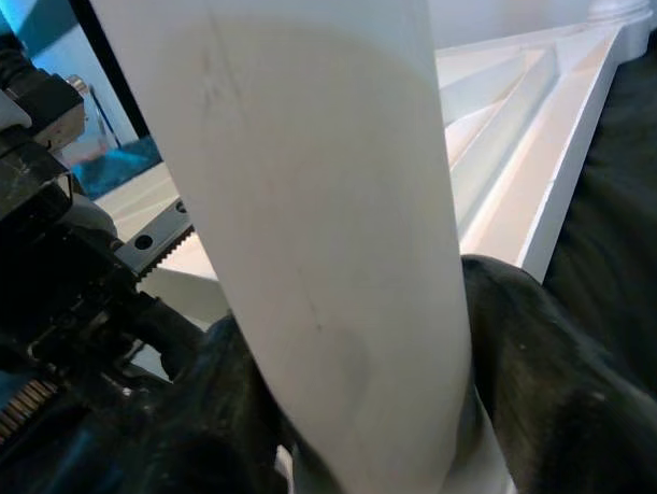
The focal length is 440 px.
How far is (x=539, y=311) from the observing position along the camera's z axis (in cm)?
6.3

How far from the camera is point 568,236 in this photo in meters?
0.217

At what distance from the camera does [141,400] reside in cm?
11.6

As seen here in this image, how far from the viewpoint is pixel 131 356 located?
0.139 meters

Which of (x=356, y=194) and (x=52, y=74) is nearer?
(x=356, y=194)

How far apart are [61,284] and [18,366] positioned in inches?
1.16

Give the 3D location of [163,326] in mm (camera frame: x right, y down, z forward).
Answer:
(-49, 24, 128)

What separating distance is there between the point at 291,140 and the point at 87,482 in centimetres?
16.4

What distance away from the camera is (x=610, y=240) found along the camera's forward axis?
205 mm

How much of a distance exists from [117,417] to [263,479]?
7.2 cm

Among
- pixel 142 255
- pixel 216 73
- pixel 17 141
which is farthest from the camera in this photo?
pixel 142 255

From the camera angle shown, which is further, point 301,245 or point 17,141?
point 17,141

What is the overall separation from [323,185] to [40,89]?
87 mm

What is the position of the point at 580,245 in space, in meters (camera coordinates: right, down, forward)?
(0.122, -0.001, 0.208)

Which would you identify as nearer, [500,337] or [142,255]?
[500,337]

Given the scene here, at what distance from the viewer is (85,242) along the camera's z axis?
118 mm

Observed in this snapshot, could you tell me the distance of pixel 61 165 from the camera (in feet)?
0.298

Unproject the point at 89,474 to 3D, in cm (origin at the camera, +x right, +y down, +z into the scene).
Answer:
(-8.7, 8.2, 15.7)

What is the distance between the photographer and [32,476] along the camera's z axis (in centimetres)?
16.5

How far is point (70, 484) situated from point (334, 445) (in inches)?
5.68

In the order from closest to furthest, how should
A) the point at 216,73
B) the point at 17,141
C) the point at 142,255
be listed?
the point at 216,73 → the point at 17,141 → the point at 142,255

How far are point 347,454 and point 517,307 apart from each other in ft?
0.109

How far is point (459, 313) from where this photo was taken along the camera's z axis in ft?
0.204
